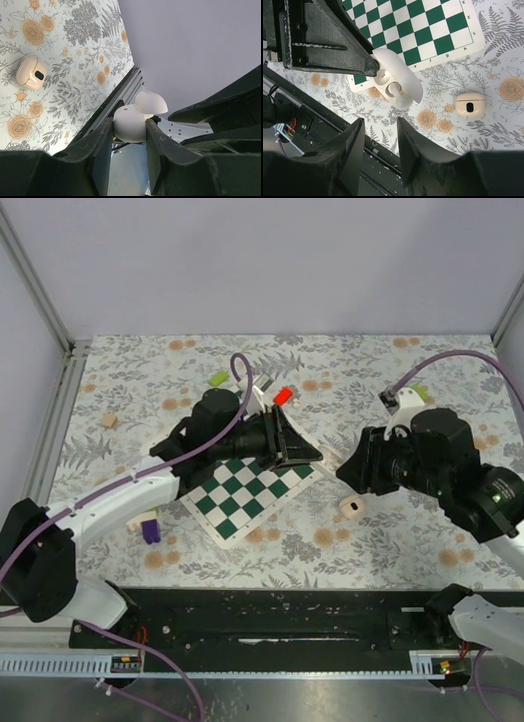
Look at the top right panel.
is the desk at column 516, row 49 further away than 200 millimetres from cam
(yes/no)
yes

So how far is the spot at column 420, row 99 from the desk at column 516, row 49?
28.9 centimetres

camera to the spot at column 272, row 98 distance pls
57.8 centimetres

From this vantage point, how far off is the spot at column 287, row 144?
55.3 centimetres

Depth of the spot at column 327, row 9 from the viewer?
15.1 centimetres

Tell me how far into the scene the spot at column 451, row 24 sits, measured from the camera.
39.5 centimetres

